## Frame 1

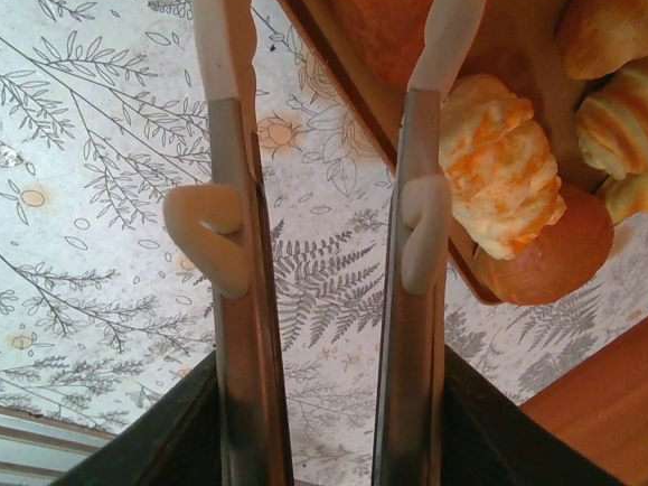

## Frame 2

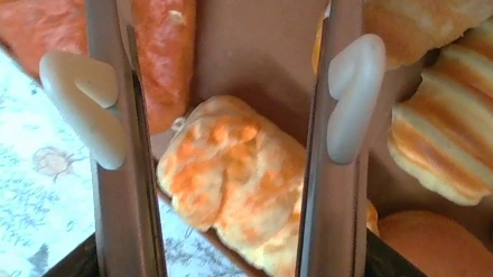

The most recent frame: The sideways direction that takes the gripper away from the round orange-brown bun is left.
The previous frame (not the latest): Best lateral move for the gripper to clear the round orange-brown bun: left.
